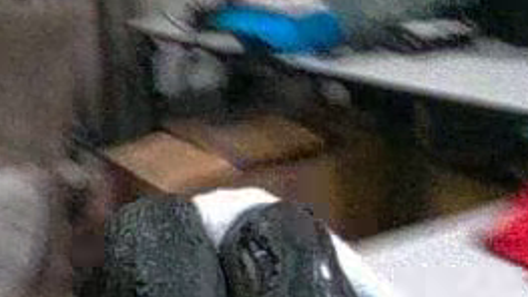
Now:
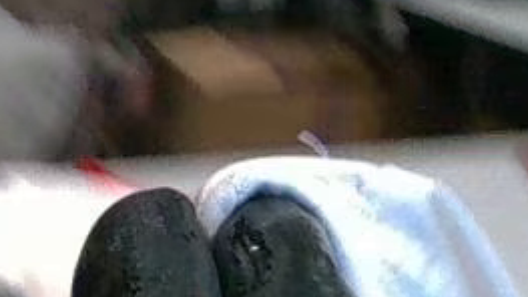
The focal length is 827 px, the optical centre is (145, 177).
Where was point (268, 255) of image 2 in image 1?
on the gripper
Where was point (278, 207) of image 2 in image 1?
on the gripper
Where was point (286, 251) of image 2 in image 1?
on the gripper
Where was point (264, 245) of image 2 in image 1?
on the gripper
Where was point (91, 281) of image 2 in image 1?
on the gripper
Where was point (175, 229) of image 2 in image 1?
on the gripper
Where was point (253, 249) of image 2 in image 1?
on the gripper
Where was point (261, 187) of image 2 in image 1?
on the gripper
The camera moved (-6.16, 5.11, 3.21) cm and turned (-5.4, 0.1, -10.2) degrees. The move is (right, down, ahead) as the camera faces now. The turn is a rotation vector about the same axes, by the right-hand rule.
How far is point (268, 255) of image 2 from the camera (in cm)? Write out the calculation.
Same point in image 1: it moves with the camera, so can't triangulate
Depth by eye ≈ 7.8 cm
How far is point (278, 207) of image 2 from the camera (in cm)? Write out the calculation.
Same point in image 1: it moves with the camera, so can't triangulate
Depth by eye ≈ 8.8 cm
